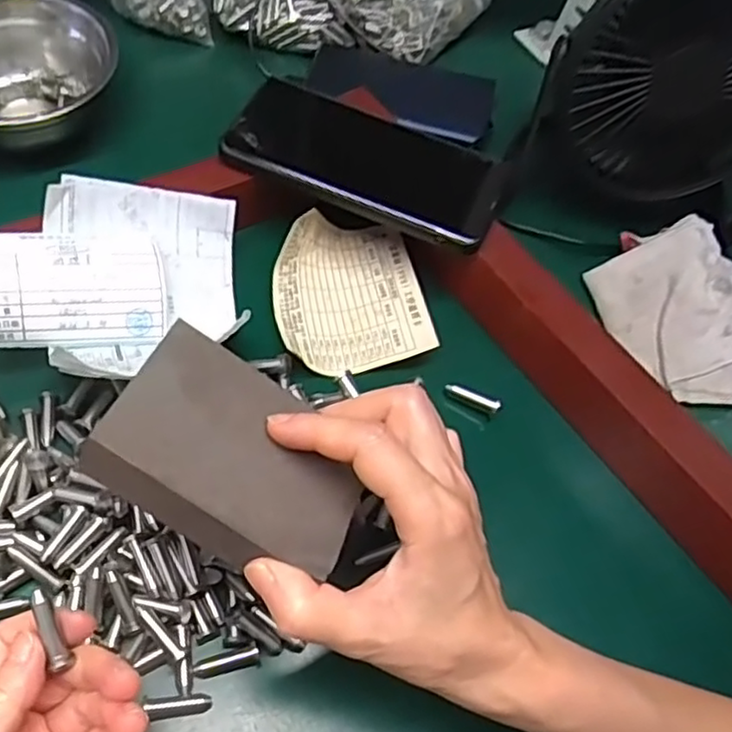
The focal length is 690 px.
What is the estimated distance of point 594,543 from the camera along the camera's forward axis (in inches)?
15.31

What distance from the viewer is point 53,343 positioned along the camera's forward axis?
0.343 meters

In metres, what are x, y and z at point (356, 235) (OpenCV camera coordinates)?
(-0.010, -0.078, 0.461)

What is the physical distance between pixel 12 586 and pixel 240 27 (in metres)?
0.433

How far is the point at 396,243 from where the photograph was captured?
1.497 ft

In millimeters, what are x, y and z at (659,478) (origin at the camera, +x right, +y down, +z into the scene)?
(139, 59, 367)

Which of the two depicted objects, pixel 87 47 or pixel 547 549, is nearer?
pixel 547 549

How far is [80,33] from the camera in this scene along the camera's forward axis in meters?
0.460

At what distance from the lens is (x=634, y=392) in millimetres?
375

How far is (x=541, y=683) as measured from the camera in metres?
0.254

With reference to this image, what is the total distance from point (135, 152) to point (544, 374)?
32.8 centimetres

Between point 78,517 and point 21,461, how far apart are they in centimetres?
4.9

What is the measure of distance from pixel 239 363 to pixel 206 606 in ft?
0.381

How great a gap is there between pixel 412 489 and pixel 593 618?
0.648 feet

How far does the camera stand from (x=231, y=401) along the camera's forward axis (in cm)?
26.0

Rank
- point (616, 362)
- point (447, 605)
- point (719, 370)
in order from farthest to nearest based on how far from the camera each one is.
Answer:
point (719, 370) → point (616, 362) → point (447, 605)

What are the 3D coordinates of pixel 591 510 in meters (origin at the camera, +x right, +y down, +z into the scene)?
(0.117, 0.081, 0.394)

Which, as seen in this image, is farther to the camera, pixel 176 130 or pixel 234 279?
pixel 176 130

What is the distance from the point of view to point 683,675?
0.354 m

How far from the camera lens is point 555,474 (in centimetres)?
40.7

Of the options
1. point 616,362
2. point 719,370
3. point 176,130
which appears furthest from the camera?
point 176,130

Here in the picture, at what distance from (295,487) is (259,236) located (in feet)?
0.683
